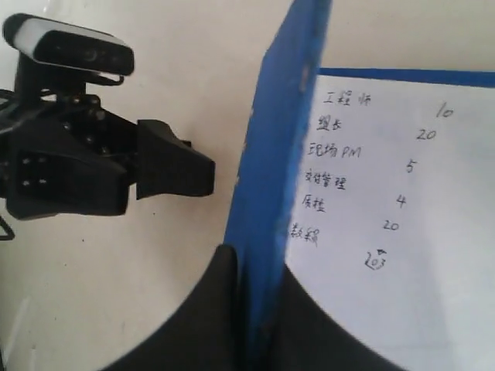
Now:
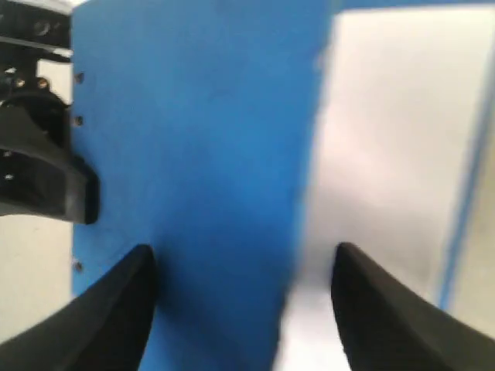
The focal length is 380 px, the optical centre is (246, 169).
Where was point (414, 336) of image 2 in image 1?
on the gripper
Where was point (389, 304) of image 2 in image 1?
on the gripper
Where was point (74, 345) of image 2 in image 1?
on the gripper
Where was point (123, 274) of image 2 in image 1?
on the gripper
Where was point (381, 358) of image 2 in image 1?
on the gripper
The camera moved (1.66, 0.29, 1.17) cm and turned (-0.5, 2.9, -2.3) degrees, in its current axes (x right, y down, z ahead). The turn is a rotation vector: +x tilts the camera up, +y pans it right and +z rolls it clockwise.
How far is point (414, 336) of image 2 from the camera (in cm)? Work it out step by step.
Match in image 1: it moves with the camera, so can't triangulate
Depth ≈ 6.9 cm
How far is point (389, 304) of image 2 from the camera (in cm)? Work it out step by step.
Match in image 1: it moves with the camera, so can't triangulate
Depth ≈ 8.2 cm
